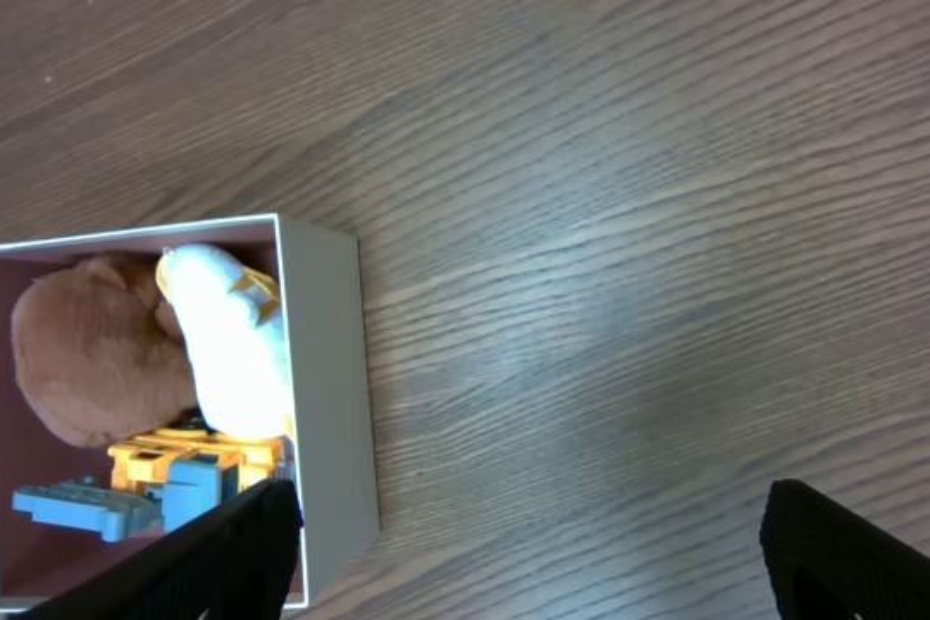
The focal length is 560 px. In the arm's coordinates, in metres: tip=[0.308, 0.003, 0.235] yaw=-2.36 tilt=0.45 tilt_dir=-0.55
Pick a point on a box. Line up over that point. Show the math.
Box: pixel (35, 558)
Spot straight below the gripper: (570, 366)
Offset right in the picture ≈ -0.302 m
Offset up in the picture ≈ -0.109 m
Picture right, in the arm's axes = (cos(yaw), sin(yaw)) = (cos(-2.36), sin(-2.36)) = (-0.710, -0.704)
Picture up, in the arm's axes = (-sin(yaw), cos(yaw)) = (0.704, -0.710)
Move = offset right × picture right + offset up × picture up = -0.302 × (-0.710, -0.704) + (-0.109) × (0.704, -0.710) = (0.138, 0.290) m
New position = tip + move = (0.308, 0.003) + (0.138, 0.290) = (0.446, 0.293) m
Distance to move = √(0.138² + 0.290²) = 0.321 m
Already lined up (within 0.02 m)? 0.321 ≥ 0.02, so no
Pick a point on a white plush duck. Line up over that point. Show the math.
White plush duck: pixel (223, 295)
Spot straight below the gripper: (570, 366)
Offset right in the picture ≈ -0.187 m
Offset up in the picture ≈ 0.042 m
Picture right, in the arm's axes = (cos(yaw), sin(yaw)) = (cos(-2.36), sin(-2.36)) = (-0.710, -0.704)
Picture up, in the arm's axes = (-sin(yaw), cos(yaw)) = (0.704, -0.710)
Move = offset right × picture right + offset up × picture up = -0.187 × (-0.710, -0.704) + 0.042 × (0.704, -0.710) = (0.162, 0.102) m
New position = tip + move = (0.308, 0.003) + (0.162, 0.102) = (0.470, 0.105) m
Distance to move = √(0.162² + 0.102²) = 0.191 m
Already lined up (within 0.02 m)? 0.191 ≥ 0.02, so no
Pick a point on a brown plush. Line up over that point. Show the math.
Brown plush: pixel (100, 353)
Spot straight below the gripper: (570, 366)
Offset right in the picture ≈ -0.252 m
Offset up in the picture ≈ 0.009 m
Picture right, in the arm's axes = (cos(yaw), sin(yaw)) = (cos(-2.36), sin(-2.36)) = (-0.710, -0.704)
Picture up, in the arm's axes = (-sin(yaw), cos(yaw)) = (0.704, -0.710)
Move = offset right × picture right + offset up × picture up = -0.252 × (-0.710, -0.704) + 0.009 × (0.704, -0.710) = (0.185, 0.171) m
New position = tip + move = (0.308, 0.003) + (0.185, 0.171) = (0.493, 0.174) m
Distance to move = √(0.185² + 0.171²) = 0.252 m
Already lined up (within 0.02 m)? 0.252 ≥ 0.02, so no
